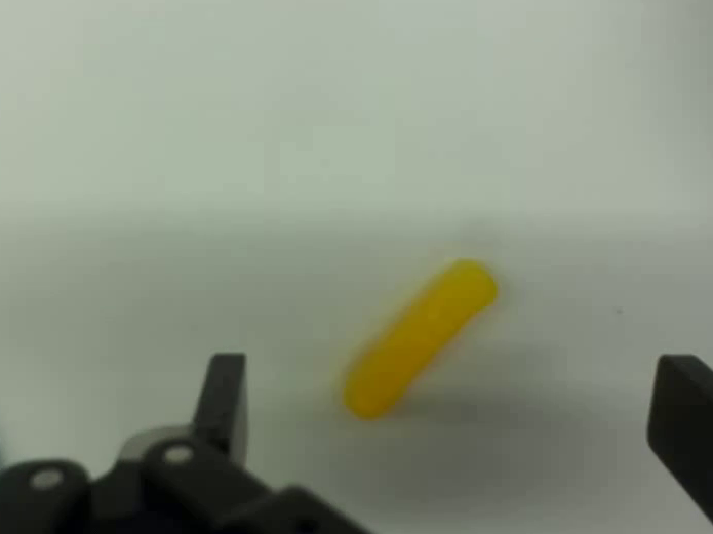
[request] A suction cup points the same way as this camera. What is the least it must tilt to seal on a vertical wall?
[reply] 73 degrees
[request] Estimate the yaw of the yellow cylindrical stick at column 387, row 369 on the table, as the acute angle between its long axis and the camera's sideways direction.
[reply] 46 degrees
